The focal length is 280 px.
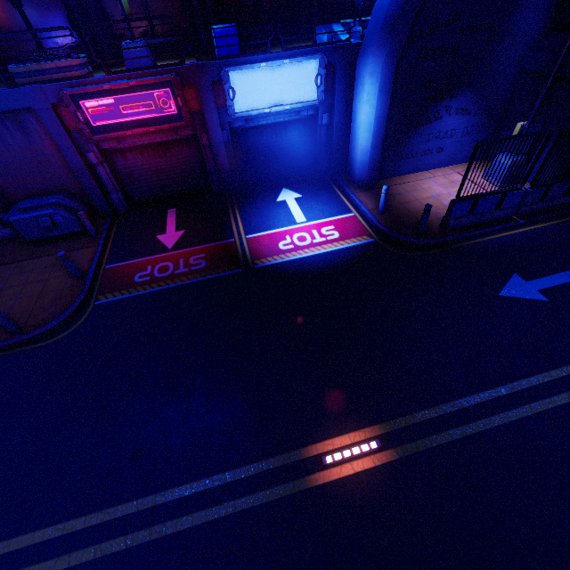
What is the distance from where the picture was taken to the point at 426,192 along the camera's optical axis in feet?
38.1

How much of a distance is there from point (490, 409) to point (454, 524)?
2.34 meters

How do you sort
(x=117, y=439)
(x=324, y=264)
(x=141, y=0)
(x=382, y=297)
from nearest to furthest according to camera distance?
(x=117, y=439) < (x=382, y=297) < (x=324, y=264) < (x=141, y=0)

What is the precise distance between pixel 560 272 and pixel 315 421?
8.49 meters

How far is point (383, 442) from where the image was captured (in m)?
5.68

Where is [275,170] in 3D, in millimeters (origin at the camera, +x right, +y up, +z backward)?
(-451, 5518, -13742)

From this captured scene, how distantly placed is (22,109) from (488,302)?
1580cm

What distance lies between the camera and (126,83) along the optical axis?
919cm

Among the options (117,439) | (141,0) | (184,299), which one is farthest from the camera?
(141,0)

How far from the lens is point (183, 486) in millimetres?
5414

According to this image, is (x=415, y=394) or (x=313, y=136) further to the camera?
(x=313, y=136)

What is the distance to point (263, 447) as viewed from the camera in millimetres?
5773

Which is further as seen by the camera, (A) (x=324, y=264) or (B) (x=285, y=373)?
(A) (x=324, y=264)

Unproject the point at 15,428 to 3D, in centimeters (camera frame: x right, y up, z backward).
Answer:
(-607, -324, -642)

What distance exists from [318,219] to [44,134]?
1031 centimetres

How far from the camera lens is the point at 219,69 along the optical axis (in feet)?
32.4

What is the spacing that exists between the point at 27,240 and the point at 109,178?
12.5 feet

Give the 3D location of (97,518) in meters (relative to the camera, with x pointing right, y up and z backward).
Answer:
(-3.40, -4.24, -5.17)

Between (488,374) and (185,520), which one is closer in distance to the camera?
(185,520)

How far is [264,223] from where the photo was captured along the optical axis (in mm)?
11297

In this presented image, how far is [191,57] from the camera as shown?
13.2 metres

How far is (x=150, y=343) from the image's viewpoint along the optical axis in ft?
25.4

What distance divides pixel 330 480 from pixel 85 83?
43.1 feet
